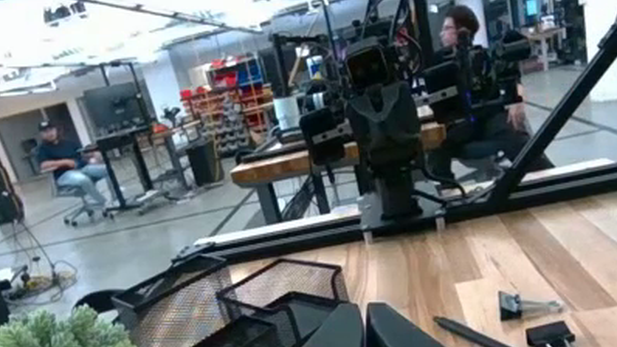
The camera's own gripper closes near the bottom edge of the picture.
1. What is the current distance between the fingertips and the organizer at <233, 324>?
~431 millimeters
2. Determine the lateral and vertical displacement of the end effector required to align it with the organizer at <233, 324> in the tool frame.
left by 107 millimeters, down by 202 millimeters
